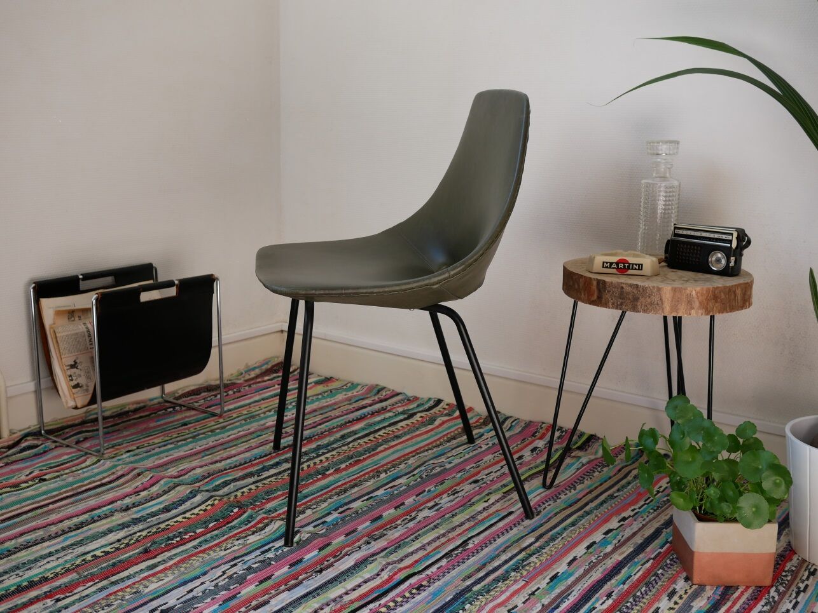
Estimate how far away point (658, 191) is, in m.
1.93
